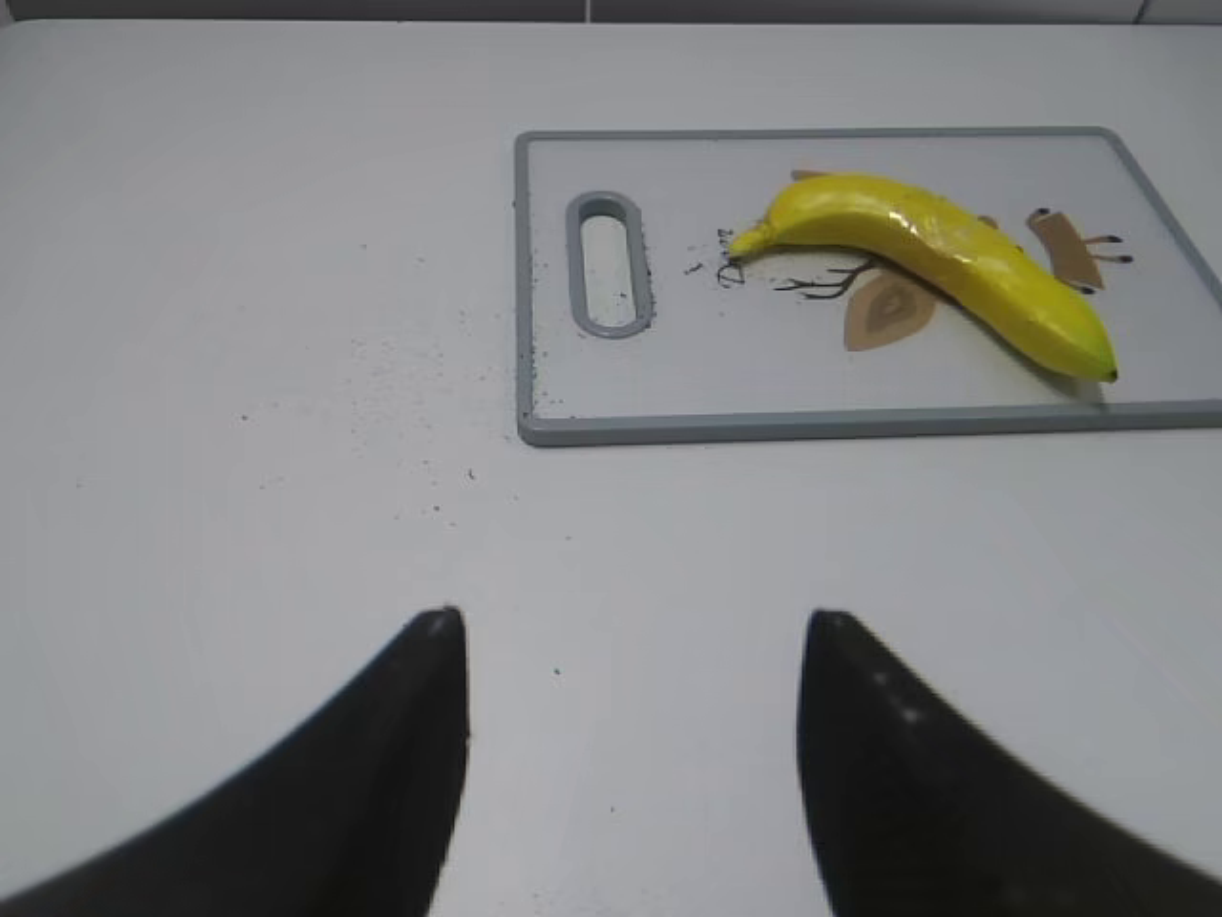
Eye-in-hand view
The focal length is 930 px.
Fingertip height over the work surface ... 21.9 centimetres
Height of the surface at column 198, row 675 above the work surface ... 0.0 centimetres
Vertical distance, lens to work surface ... 33.3 centimetres
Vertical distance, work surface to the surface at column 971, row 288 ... 2.4 centimetres
